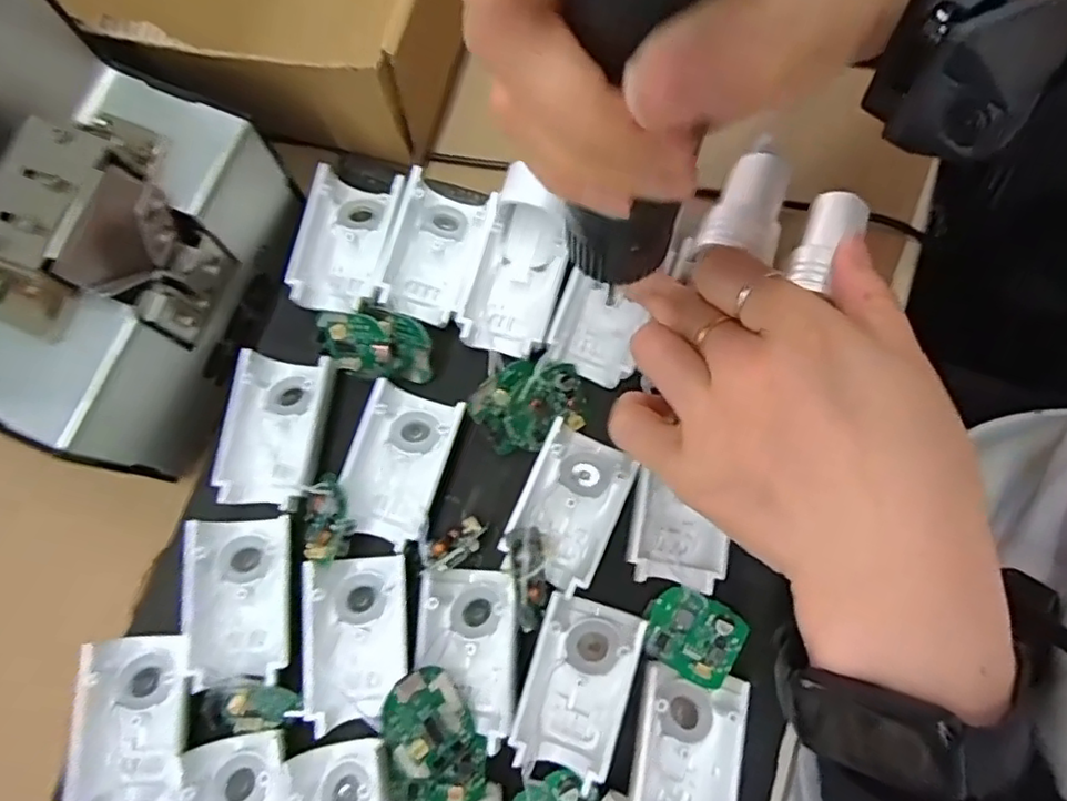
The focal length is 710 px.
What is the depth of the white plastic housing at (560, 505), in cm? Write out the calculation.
Edges: (608, 445), (547, 581)
Real size ≈ 5.5 cm
Size in the image = √((608 - 547)² + (581 - 445)²) = 149 px
Depth = focal length · real size / size in the image = 710 · 5.5 / 149 = 26.2 cm
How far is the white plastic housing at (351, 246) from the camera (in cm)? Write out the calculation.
Edges: (365, 160), (320, 311)
Real size ≈ 6.4 cm
Size in the image = √((365 - 320)² + (311 - 160)²) = 158 px
Depth = focal length · real size / size in the image = 710 · 6.4 / 158 = 28.8 cm
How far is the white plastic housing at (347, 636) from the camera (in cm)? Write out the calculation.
Edges: (376, 556), (376, 728)
Real size ≈ 6.1 cm
Size in the image = 728 - 556 = 172 px
Depth = focal length · real size / size in the image = 710 · 6.1 / 172 = 25.2 cm
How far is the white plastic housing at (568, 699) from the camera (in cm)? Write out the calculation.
Edges: (573, 595), (525, 774)
Real size ≈ 6.5 cm
Size in the image = √((573 - 525)² + (774 - 595)²) = 185 px
Depth = focal length · real size / size in the image = 710 · 6.5 / 185 = 24.9 cm
